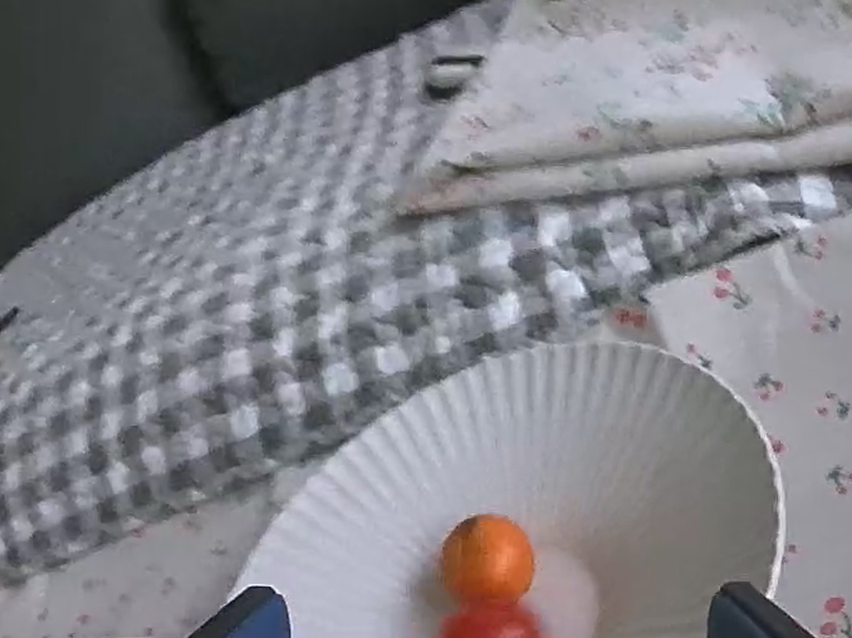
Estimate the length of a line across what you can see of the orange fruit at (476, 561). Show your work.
True size ≈ 3.5 cm
Edges: (437, 561), (534, 561)
Size in pixels = 534 - 437 = 97 px
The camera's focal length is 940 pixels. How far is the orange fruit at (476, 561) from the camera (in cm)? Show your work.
Depth = focal length × true size / size in pixels = 940 × 3.5 / 97 = 33.9 cm
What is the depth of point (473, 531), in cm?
33.0
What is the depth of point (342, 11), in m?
0.843
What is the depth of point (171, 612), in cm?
43.6
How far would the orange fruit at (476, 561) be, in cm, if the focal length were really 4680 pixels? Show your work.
Depth = focal length × true size / size in pixels = 4680 × 3.5 / 97 = 168.9 cm
